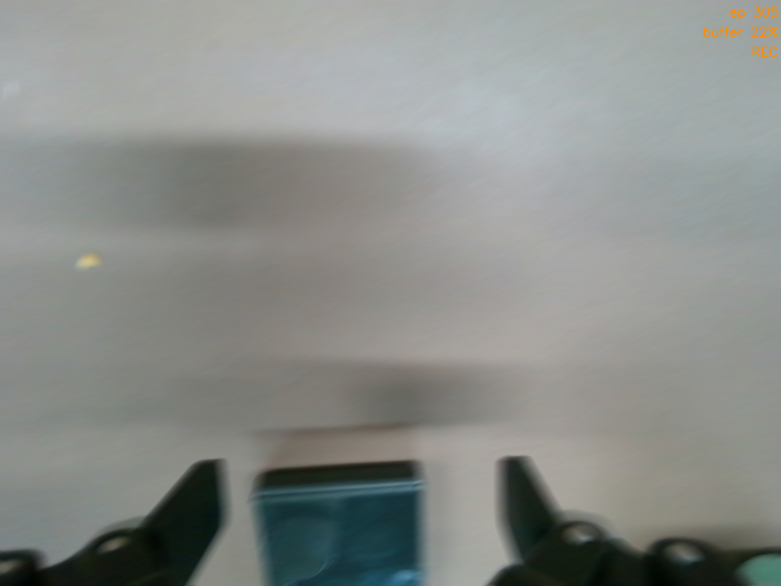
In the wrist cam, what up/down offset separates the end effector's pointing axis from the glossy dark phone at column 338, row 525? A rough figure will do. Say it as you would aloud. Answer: Five centimetres down
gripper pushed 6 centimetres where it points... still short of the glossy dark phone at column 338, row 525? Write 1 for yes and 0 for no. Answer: 0
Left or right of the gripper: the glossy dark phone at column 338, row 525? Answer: Left
